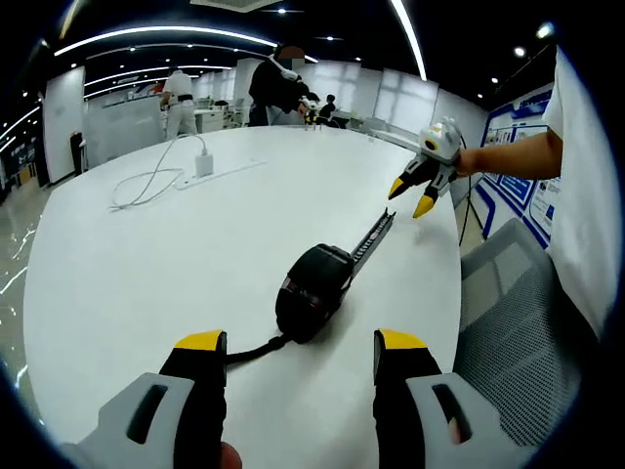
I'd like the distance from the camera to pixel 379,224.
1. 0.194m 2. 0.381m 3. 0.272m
2.
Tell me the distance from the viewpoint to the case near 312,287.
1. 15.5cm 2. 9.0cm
1.
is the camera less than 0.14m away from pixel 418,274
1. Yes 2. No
2.
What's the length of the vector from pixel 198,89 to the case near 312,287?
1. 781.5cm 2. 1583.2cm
1.
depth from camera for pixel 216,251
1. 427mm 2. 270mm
2.
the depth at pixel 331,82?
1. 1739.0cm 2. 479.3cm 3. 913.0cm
2.
